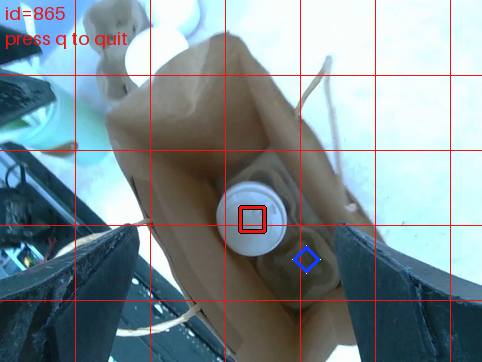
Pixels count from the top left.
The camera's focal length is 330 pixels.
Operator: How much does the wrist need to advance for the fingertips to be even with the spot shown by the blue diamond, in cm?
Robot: 15 centimetres
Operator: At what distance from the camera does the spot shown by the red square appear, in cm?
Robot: 39 centimetres
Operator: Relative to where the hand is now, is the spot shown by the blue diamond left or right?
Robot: Right
